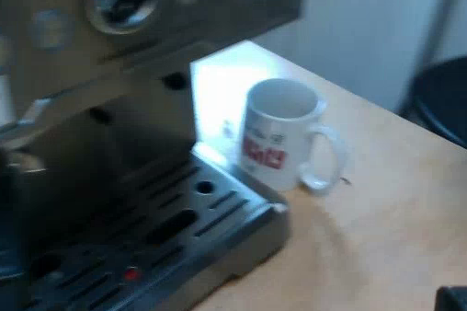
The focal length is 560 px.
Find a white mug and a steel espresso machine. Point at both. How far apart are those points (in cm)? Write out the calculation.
White mug: pixel (285, 109), depth ~ 60.7 cm
Steel espresso machine: pixel (91, 225), depth ~ 45.9 cm
Gap across the image ~ 21.0 cm
Depth gap = 60.7 - 45.9 = 14.8 cm
Distance = sqrt(gap across the image**2 + depth gap**2) = sqrt(21.0**2 + 14.8**2) = 25.7 cm
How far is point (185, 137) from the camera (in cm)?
53.8
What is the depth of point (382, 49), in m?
1.425
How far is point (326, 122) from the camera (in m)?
0.700
